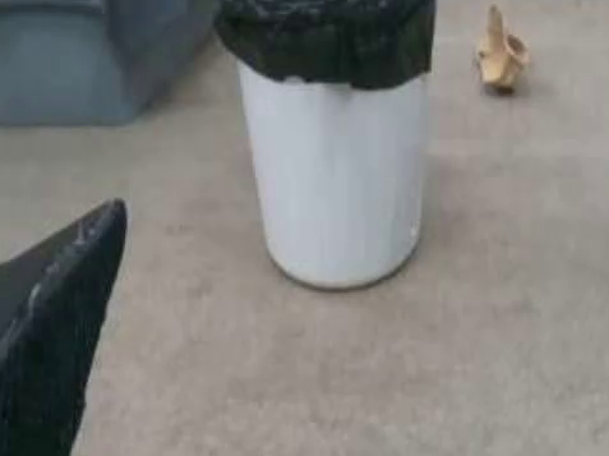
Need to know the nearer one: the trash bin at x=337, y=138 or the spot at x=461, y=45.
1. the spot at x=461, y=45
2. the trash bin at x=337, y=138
2
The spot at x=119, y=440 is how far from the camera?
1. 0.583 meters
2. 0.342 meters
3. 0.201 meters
1
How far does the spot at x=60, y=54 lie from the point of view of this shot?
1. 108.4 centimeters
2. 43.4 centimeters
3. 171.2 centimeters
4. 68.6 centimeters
1
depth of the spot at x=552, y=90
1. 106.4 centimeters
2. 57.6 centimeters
1
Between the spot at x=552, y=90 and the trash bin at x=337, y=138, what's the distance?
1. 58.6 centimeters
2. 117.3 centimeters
1
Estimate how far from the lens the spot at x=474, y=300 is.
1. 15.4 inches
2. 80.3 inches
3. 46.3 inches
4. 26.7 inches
4
